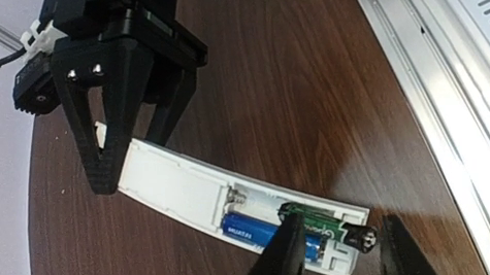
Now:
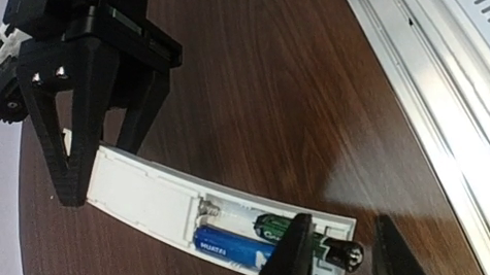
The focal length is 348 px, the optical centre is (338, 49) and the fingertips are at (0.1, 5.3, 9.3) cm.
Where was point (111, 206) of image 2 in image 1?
[142, 193]
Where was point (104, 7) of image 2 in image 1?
[140, 10]
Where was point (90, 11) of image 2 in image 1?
[127, 14]
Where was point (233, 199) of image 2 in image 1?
[259, 188]
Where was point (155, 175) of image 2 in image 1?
[186, 166]
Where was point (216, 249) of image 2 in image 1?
[242, 233]
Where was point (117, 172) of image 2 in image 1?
[149, 163]
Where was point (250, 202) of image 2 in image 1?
[275, 191]
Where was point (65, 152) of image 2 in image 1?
[97, 144]
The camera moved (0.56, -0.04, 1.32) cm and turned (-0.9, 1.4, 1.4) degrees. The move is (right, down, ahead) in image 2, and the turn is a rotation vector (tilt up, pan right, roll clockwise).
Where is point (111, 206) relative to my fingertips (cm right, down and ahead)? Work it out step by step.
Match in image 1: (142, 193)
Lens distortion: too large to triangulate
Depth ~ 12.0 cm
Right of the camera ~ -10.0 cm
Down from the camera ~ 6.9 cm
From the fingertips = (right, down, depth) - fingertips = (-10.0, 6.9, 12.0) - (0.1, 5.3, 9.3) = (-10.1, 1.6, 2.7) cm
Between the fingers? no
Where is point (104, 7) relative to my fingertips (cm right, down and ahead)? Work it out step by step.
Match in image 1: (140, 10)
Lens distortion: too large to triangulate
Depth ~ 13.5 cm
Right of the camera ~ -10.8 cm
Down from the camera ~ -1.9 cm
From the fingertips = (right, down, depth) - fingertips = (-10.8, -1.9, 13.5) - (0.1, 5.3, 9.3) = (-10.9, -7.2, 4.2) cm
Between the fingers? no
